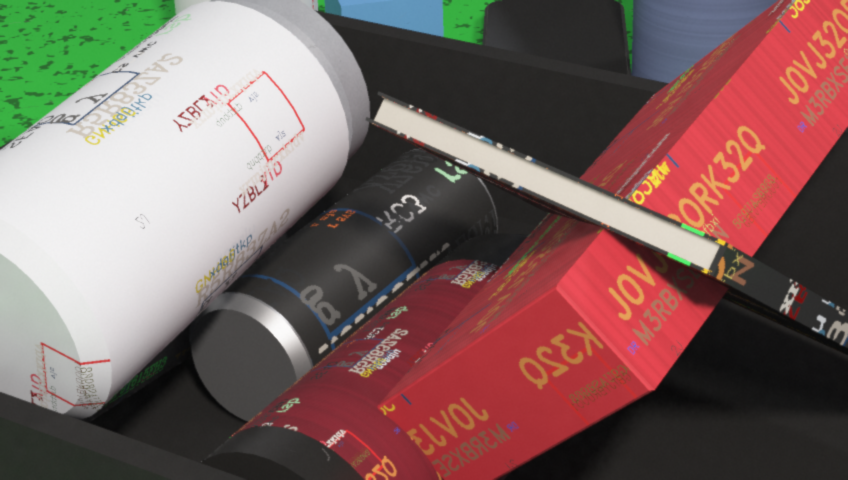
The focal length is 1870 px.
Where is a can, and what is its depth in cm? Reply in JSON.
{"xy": [334, 278], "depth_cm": 65.0}
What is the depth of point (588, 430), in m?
0.648
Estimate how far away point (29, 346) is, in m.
0.551
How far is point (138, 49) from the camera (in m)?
0.608
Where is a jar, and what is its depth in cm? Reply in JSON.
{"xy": [164, 190], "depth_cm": 56.0}
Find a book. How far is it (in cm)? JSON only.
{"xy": [622, 222], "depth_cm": 49.4}
